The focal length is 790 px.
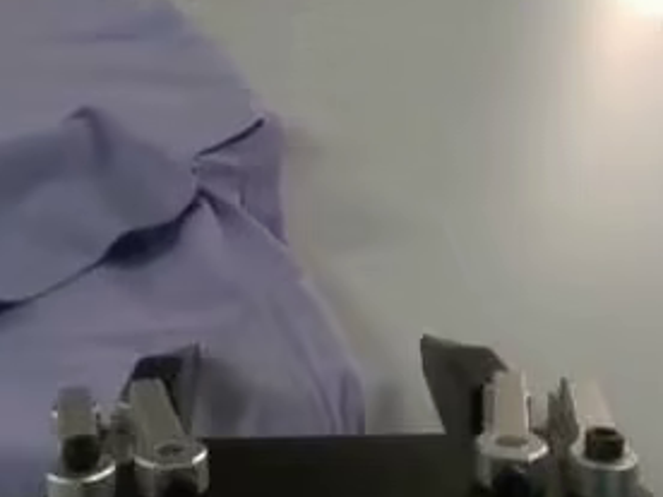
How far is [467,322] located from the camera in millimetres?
253

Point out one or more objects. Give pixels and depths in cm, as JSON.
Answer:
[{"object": "shirt", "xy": [243, 356], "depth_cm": 22.8}]

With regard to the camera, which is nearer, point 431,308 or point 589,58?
point 431,308

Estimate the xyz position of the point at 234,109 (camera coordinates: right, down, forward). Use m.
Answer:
(-0.043, -0.062, 0.343)

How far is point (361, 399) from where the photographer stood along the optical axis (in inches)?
8.74

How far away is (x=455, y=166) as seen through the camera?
12.79 inches

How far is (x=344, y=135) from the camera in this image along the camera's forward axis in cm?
33.8

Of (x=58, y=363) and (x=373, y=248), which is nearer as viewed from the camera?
(x=58, y=363)

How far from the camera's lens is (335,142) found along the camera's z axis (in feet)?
1.095

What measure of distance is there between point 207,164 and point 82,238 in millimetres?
62

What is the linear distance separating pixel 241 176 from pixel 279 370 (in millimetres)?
102

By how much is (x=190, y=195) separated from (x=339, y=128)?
0.092 meters

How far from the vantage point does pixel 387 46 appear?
41.3 cm

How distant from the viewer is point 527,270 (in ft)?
0.906

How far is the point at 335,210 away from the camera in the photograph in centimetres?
29.6

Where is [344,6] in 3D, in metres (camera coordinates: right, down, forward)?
(0.007, -0.143, 0.454)

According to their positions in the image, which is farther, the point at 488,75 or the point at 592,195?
the point at 488,75

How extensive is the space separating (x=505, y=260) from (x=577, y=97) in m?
0.140
